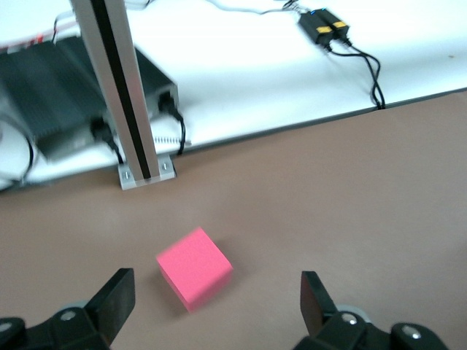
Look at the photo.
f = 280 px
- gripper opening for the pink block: 6.4 cm.
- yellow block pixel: Can't see any yellow block.
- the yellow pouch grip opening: Can't see any yellow pouch.
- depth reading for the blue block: Blue block not visible.
